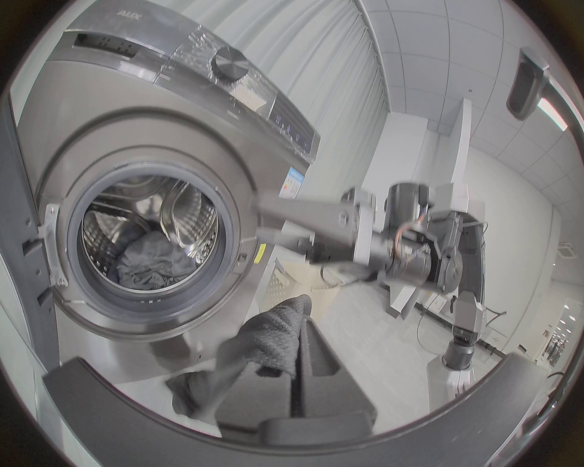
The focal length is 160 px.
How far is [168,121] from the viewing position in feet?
0.521

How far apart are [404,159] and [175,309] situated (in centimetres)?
300.8

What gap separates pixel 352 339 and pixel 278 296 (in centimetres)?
65.6

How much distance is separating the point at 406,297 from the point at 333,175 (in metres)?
1.513

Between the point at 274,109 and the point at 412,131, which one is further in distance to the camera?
the point at 412,131

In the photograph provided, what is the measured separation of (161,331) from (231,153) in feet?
1.415

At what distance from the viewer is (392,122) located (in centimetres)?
210.9

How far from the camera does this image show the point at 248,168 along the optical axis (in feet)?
0.932

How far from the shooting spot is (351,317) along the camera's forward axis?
1177 mm

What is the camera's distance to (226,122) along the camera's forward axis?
21.0 centimetres

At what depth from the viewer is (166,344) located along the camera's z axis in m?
0.285

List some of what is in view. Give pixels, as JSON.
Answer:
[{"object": "cloth", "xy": [267, 335]}]

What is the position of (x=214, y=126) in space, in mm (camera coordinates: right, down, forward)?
(-120, -165, 201)

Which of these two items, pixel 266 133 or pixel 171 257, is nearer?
pixel 266 133

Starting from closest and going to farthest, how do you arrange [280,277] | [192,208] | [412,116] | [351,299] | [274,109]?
[274,109], [192,208], [280,277], [351,299], [412,116]

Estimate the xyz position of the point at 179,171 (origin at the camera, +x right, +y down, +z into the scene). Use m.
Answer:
(-0.172, -0.093, 0.199)

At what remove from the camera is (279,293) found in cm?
73.0

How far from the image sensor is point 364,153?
6.434 feet
